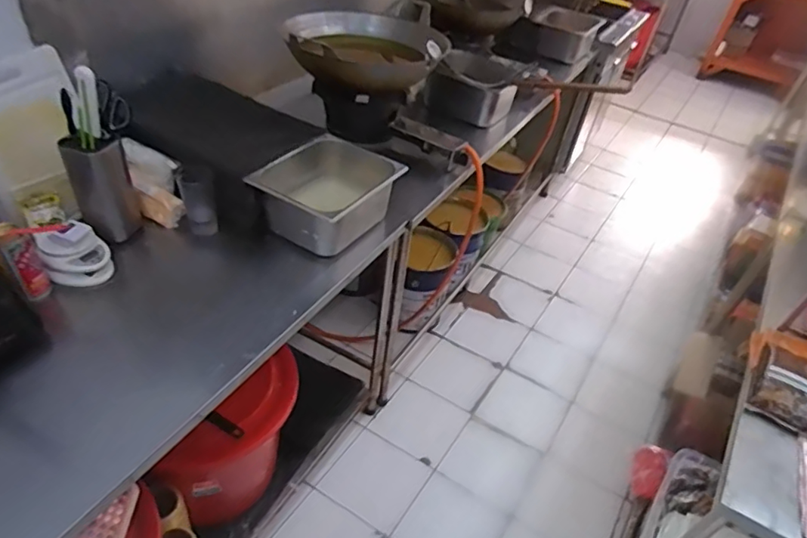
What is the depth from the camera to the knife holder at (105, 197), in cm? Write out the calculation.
Edge pixels: (74, 138), (110, 244)
True size across the view: about 25.0 cm
Apparent size = sqrt((110 - 74)^2 + (244 - 138)^2) = 112 px
Focal length: about 540 px
Depth = focal length * true size / apparent size = 540 * 25.0 / 112 = 120.5 cm
